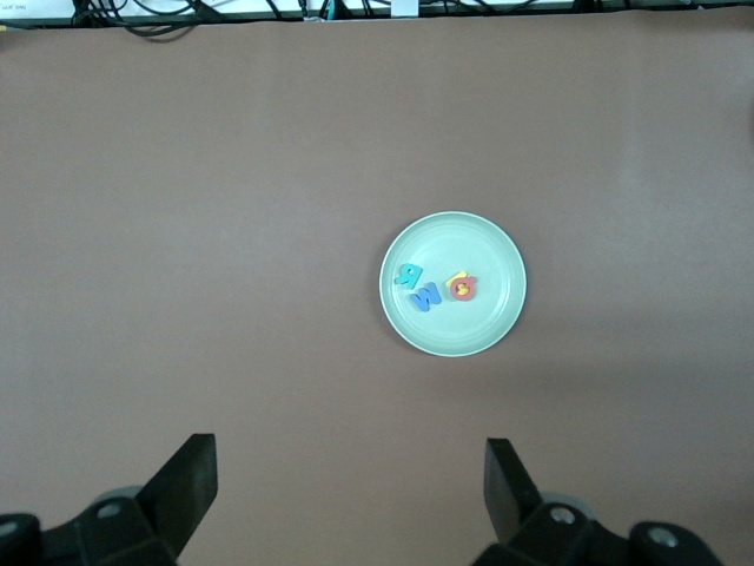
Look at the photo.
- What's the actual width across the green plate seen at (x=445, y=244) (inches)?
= 7.9
